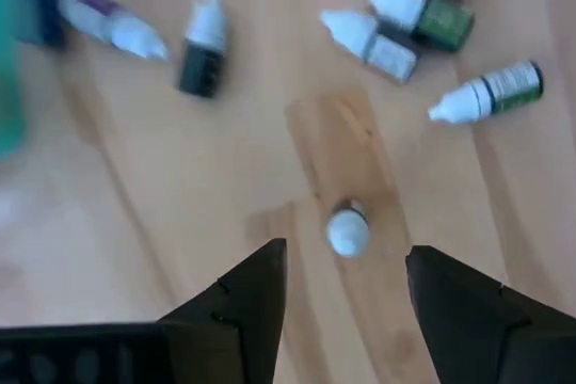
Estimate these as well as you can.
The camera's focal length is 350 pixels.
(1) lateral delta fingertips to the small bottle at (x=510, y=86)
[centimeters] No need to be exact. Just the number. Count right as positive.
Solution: 7
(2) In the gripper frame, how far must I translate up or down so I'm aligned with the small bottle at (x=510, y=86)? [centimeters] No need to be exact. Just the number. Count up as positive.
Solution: 5
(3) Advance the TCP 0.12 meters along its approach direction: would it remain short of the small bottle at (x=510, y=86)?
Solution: nope
